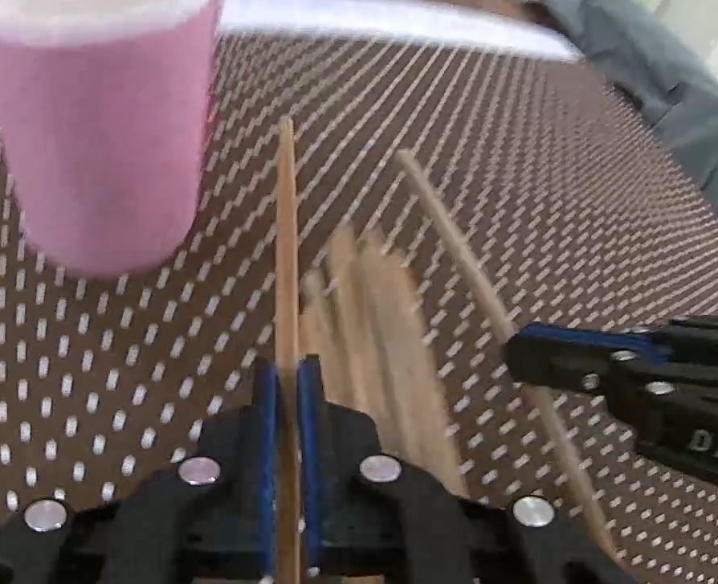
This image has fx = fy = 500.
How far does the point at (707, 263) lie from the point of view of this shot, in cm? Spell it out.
thirty-five centimetres

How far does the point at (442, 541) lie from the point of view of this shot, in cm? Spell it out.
seven centimetres

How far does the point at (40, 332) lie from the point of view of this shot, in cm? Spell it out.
seventeen centimetres

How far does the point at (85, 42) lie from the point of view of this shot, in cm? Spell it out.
ten centimetres

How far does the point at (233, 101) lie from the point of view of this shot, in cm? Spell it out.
twenty-eight centimetres

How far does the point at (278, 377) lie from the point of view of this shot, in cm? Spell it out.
twelve centimetres

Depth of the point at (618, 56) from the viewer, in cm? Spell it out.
fifty-six centimetres

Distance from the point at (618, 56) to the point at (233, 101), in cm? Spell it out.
fifty-six centimetres

